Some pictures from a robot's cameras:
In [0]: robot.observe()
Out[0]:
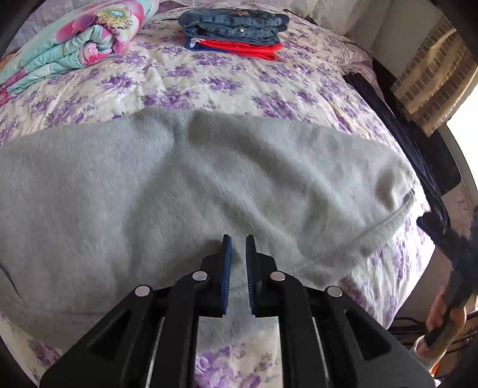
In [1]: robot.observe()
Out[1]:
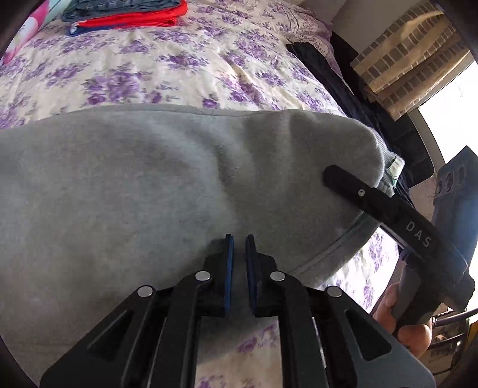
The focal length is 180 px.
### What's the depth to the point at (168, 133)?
11.9 cm

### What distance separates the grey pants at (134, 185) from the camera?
10.2 cm

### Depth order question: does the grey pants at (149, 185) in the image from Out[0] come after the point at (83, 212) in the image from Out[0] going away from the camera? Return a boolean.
true

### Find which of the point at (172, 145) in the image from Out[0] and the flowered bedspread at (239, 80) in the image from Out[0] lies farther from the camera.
the flowered bedspread at (239, 80) in the image from Out[0]

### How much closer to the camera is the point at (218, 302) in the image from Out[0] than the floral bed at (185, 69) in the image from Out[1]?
11.1 cm

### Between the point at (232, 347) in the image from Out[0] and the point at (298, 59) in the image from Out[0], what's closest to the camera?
the point at (232, 347) in the image from Out[0]

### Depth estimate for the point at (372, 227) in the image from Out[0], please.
18.4 cm

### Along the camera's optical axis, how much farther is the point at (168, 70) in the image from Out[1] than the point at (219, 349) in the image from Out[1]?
7.4 cm

